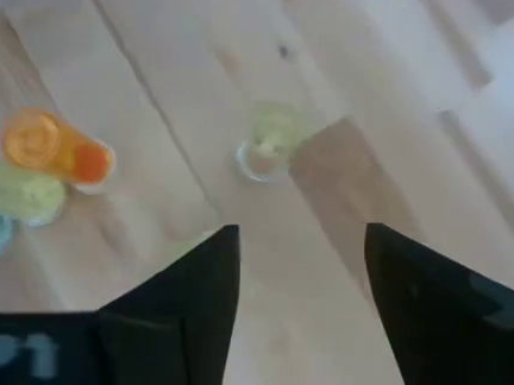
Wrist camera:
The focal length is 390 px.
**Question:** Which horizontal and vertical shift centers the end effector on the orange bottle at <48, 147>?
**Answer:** 9.1 cm to the left, then 1.7 cm up

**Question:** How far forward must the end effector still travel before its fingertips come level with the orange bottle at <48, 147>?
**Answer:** Approx. 3.7 cm

